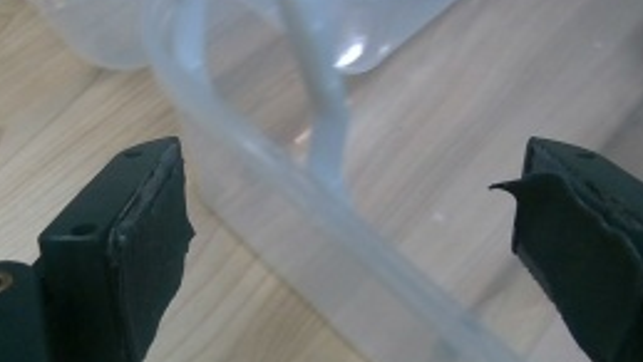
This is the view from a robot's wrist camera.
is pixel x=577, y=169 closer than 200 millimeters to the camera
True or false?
true

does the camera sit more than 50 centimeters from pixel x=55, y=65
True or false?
false

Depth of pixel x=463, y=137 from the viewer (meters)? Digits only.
0.285

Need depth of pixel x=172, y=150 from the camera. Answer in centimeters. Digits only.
10.0

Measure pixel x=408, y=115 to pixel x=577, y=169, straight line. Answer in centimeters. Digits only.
19.9

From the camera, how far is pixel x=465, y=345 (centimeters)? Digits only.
13.7

